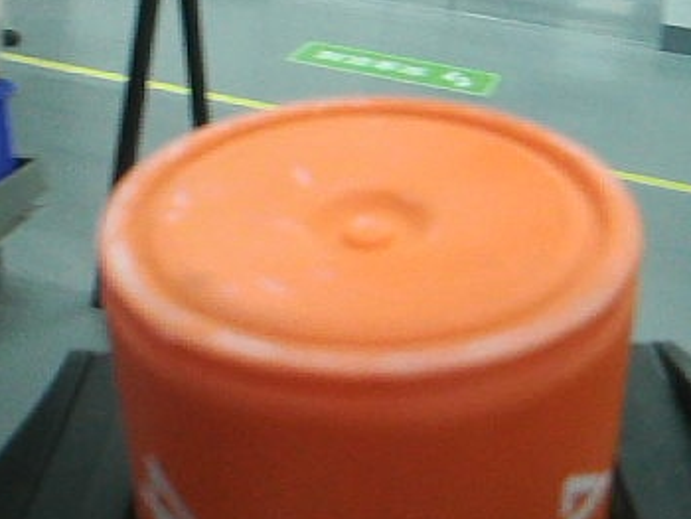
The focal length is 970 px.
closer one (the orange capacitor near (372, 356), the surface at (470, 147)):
the orange capacitor near (372, 356)
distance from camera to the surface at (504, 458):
72 millimeters
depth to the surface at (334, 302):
73 millimeters
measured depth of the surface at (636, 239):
80 millimeters
